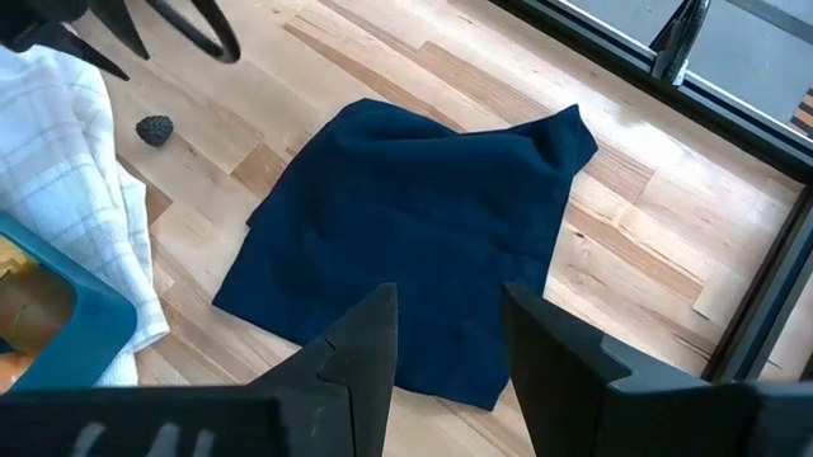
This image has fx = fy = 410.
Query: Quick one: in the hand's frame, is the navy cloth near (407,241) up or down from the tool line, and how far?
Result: 6.1 cm down.
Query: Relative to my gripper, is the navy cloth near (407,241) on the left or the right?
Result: Left.
